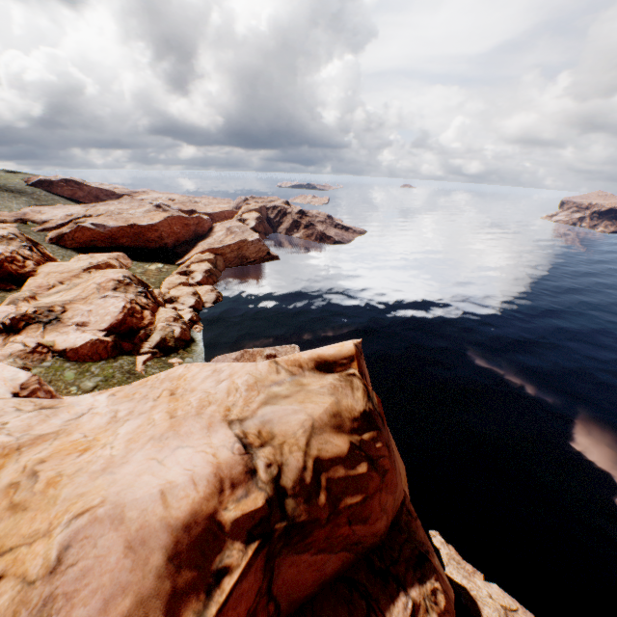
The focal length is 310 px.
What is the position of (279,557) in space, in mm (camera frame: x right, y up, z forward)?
(-867, -7352, 9102)

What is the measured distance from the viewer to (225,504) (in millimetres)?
8789

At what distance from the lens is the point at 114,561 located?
7.13 m

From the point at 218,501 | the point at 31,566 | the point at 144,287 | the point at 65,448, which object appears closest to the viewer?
the point at 31,566

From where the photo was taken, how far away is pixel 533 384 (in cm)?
4444

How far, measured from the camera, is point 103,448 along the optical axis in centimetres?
976

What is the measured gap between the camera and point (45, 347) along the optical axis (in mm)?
37781

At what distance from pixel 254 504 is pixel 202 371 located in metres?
6.39

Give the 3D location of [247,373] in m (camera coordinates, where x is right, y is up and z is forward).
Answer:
(-2.65, -2.82, 13.36)

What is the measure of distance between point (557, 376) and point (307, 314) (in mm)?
41270

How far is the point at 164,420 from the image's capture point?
11.2 meters

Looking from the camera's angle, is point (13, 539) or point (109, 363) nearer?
point (13, 539)

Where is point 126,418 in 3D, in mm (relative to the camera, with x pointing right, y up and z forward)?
(-6682, -4059, 11344)

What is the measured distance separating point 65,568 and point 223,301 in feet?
195

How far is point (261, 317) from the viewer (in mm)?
58844

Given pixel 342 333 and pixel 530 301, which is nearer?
pixel 342 333

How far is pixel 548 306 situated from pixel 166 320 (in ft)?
257

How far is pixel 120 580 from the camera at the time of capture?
22.9ft

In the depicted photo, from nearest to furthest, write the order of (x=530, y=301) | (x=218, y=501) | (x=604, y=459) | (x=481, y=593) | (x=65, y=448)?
(x=218, y=501)
(x=65, y=448)
(x=481, y=593)
(x=604, y=459)
(x=530, y=301)

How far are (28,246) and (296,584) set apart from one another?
70435 mm

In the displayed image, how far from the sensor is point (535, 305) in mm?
68938

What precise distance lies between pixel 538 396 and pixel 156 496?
162ft

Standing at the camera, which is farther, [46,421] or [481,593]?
[481,593]
